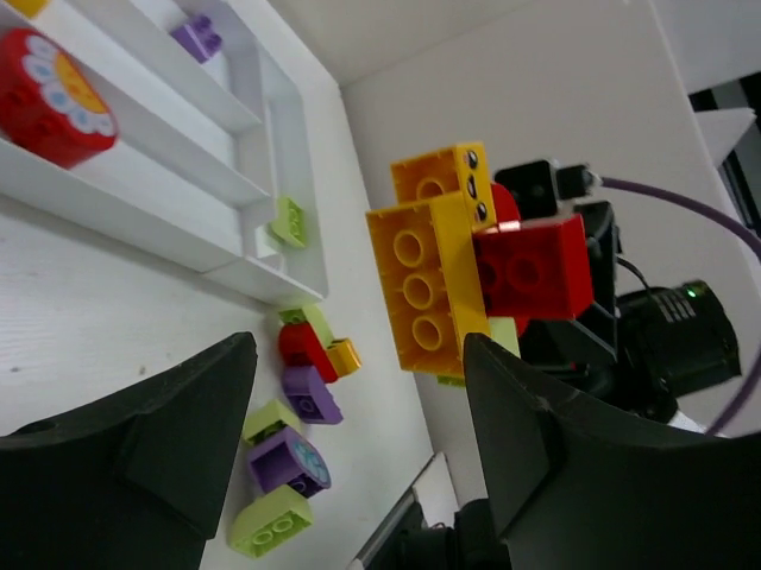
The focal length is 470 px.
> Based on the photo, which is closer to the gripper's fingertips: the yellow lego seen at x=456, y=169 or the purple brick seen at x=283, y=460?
the yellow lego
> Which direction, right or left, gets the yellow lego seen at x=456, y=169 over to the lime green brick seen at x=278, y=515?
left
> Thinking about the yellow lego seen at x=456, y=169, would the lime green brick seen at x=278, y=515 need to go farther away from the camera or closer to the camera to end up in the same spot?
closer
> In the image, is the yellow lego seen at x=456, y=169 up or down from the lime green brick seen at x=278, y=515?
up
